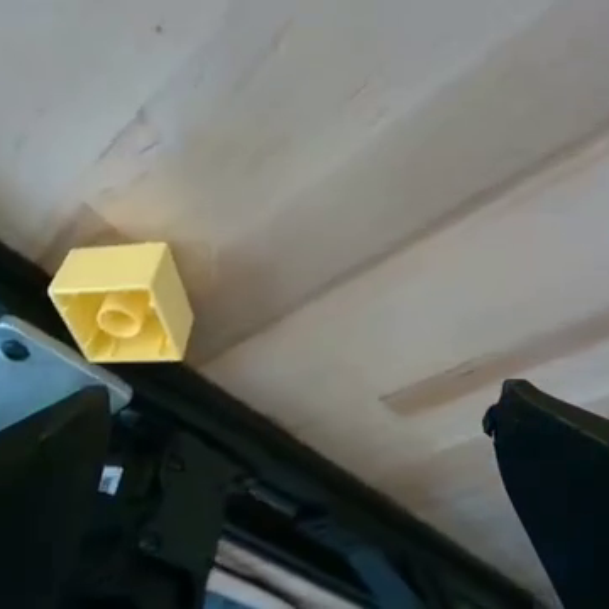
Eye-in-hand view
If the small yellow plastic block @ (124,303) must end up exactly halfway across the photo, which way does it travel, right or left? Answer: right
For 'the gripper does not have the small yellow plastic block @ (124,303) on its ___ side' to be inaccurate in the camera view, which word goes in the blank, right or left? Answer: left
